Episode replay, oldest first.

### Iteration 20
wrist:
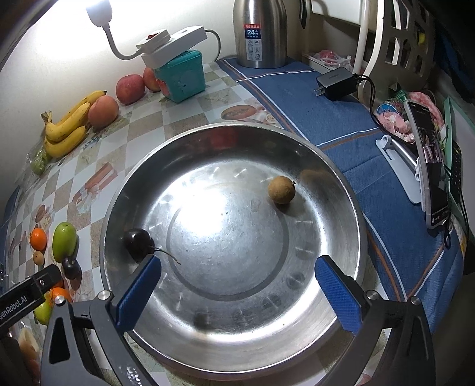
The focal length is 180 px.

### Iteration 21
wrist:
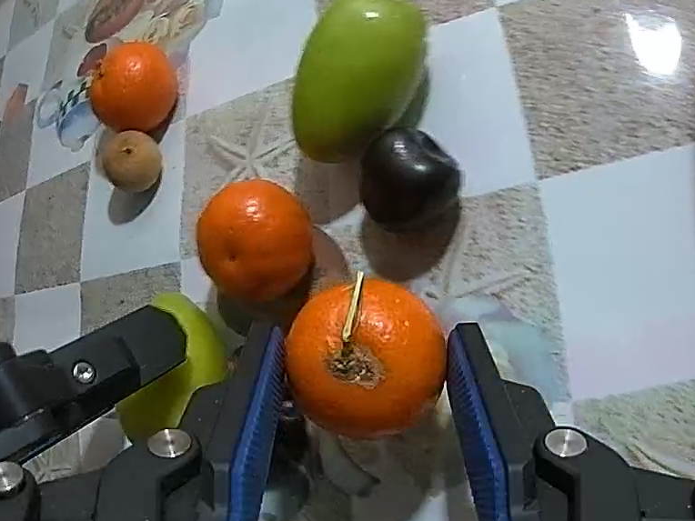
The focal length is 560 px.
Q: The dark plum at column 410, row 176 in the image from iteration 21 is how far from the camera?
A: 0.147 metres.

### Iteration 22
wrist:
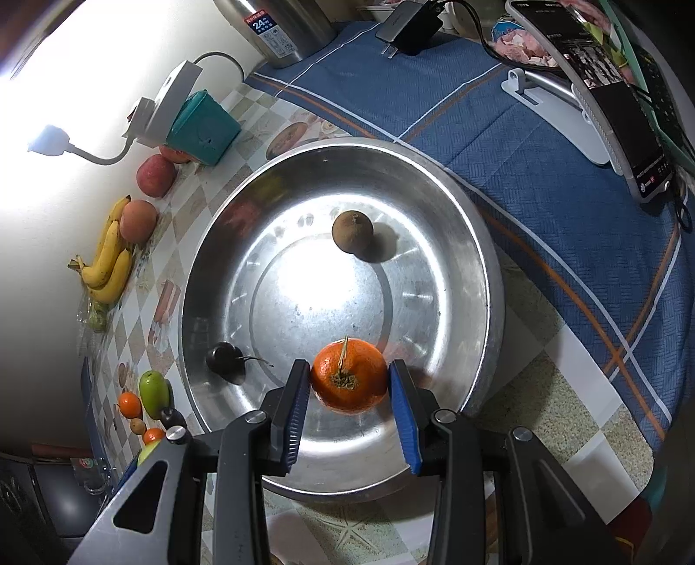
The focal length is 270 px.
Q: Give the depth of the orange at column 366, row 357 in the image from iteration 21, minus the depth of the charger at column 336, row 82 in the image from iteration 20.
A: -0.113 metres.
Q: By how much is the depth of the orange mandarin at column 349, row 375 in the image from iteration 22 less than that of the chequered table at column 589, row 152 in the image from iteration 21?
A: 0.033 metres.
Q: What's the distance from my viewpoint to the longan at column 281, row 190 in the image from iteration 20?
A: 0.154 metres.
